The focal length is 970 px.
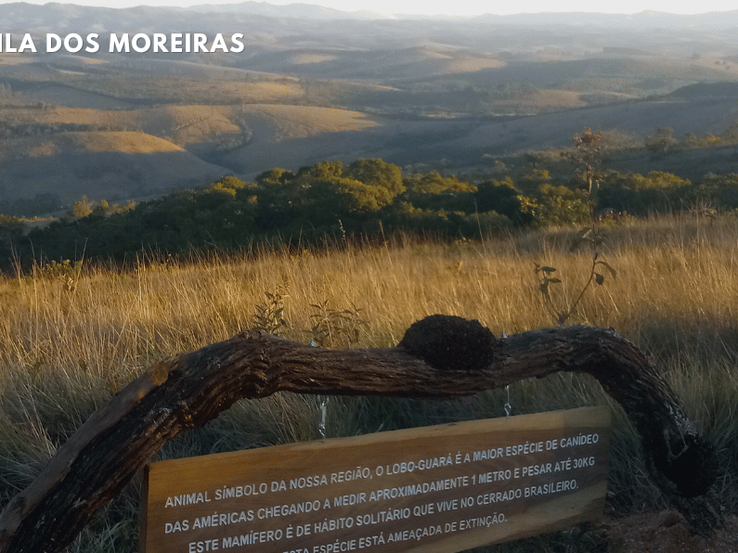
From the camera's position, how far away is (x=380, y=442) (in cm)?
261

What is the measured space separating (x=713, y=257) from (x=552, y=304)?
2.22 metres

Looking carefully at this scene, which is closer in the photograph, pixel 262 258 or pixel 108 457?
pixel 108 457

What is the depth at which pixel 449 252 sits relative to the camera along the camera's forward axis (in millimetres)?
10734

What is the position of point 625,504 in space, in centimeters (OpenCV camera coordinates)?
(94, 84, 363)

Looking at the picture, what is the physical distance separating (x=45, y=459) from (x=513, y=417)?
1.82 m

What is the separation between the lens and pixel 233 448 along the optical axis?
391 cm

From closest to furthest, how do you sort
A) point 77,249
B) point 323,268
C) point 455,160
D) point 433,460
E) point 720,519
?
1. point 433,460
2. point 720,519
3. point 323,268
4. point 77,249
5. point 455,160

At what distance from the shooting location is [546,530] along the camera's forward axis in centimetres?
299

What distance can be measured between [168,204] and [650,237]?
1134 cm

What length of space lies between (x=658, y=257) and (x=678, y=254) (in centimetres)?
29

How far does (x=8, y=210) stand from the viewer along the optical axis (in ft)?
215

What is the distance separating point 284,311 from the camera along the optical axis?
572cm

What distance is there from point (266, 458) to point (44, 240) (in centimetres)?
1878

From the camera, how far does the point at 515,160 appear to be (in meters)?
50.6

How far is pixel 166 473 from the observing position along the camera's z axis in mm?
2289

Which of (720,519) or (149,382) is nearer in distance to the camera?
(149,382)

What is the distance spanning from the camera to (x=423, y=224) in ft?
54.3

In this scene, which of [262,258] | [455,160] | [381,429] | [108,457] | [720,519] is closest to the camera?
[108,457]

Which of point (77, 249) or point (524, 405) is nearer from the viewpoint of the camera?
point (524, 405)

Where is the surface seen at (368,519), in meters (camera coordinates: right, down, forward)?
(0.00, 0.66, 2.63)

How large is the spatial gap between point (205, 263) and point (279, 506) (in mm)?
8292

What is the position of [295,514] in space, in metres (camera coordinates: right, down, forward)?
(-0.19, 0.62, 2.52)
